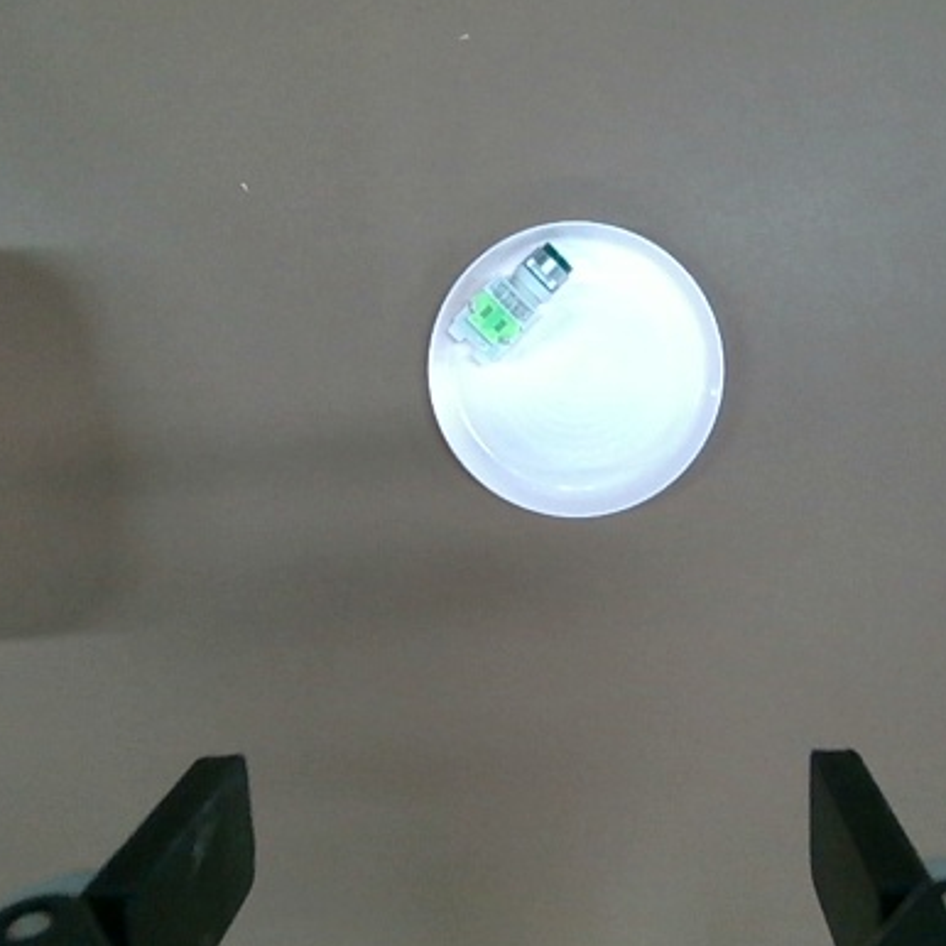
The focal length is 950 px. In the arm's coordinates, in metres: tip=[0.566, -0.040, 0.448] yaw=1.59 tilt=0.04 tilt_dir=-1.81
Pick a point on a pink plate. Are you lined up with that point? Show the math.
Pink plate: at (623, 410)
Going straight down, the gripper lands at: (597, 444)
Offset right in the picture ≈ 0.017 m
Offset up in the picture ≈ 0.022 m
Picture right, in the arm's axes = (cos(yaw), sin(yaw)) = (cos(1.59), sin(1.59)) = (-0.019, 1.000)
Picture up, in the arm's axes = (-sin(yaw), cos(yaw)) = (-1.000, -0.019)
Move = offset right · picture right + offset up · picture up = 0.017 · (-0.019, 1.000) + 0.022 · (-1.000, -0.019) = (-0.022, 0.017) m
Target = tip + move = (0.566, -0.040) + (-0.022, 0.017) = (0.544, -0.023) m
Length of the move = √((-0.022)² + 0.017²) = 0.028 m
Lined up (within 0.02 m)? 0.028 ≥ 0.02, so no
